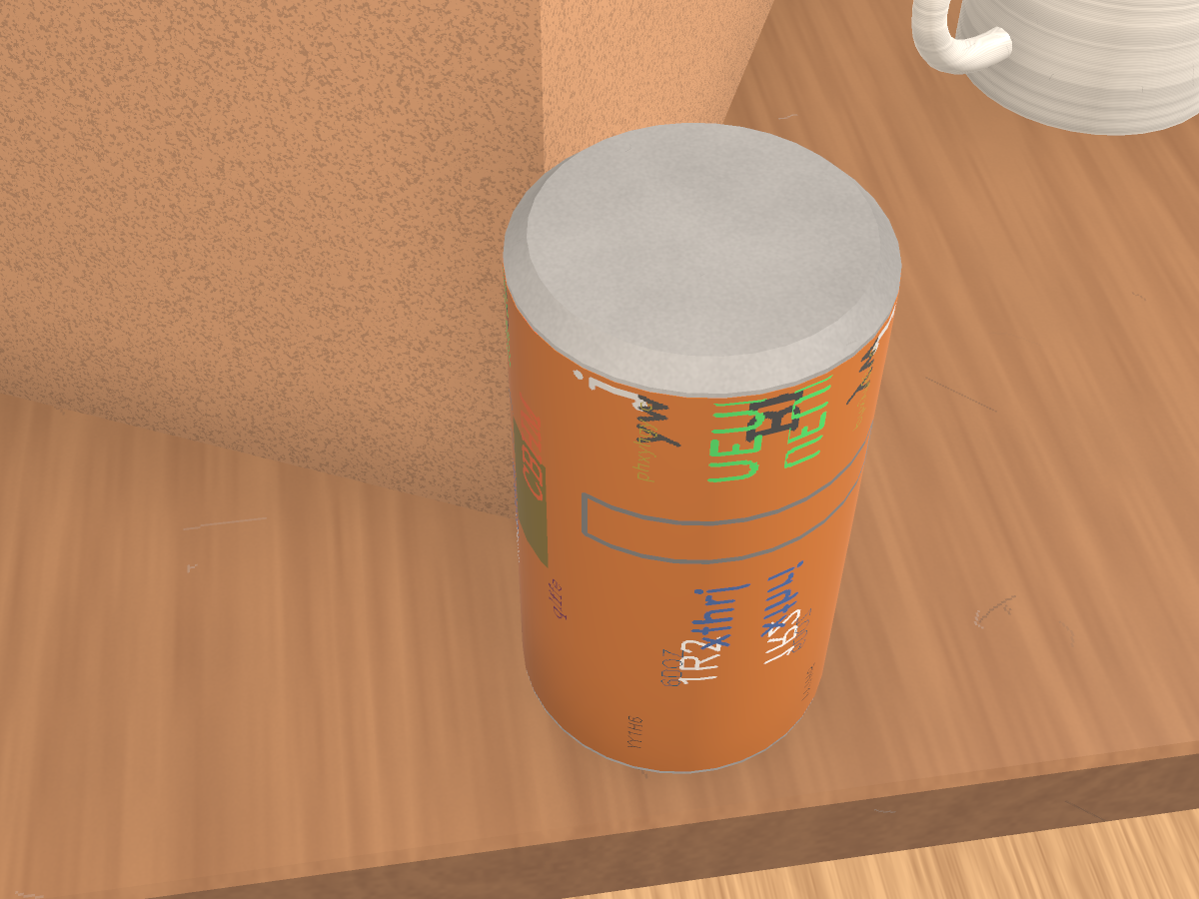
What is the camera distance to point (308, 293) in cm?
34.0

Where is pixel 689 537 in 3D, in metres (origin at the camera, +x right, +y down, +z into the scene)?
(0.015, 0.015, 0.269)

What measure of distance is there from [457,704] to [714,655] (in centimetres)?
7.2

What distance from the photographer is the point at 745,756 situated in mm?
329

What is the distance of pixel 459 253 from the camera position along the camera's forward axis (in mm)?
318

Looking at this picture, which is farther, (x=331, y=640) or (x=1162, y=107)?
(x=1162, y=107)

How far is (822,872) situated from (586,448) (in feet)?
2.787

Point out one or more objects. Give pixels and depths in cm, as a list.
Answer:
- can (689,432): 24.9 cm

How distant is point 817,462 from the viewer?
26.4 cm

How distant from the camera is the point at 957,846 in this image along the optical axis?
1.062 m

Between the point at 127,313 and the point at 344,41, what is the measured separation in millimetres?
107

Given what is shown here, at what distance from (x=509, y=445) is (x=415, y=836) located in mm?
88

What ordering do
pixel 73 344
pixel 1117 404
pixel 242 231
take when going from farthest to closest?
pixel 1117 404, pixel 73 344, pixel 242 231

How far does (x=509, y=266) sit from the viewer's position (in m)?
0.260

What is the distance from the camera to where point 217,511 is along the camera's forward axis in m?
0.378

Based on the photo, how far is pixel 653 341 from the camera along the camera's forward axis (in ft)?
0.801

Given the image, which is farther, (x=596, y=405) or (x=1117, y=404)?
(x=1117, y=404)

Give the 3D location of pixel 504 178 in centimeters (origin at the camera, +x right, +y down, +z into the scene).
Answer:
(-1.8, -5.1, 30.0)
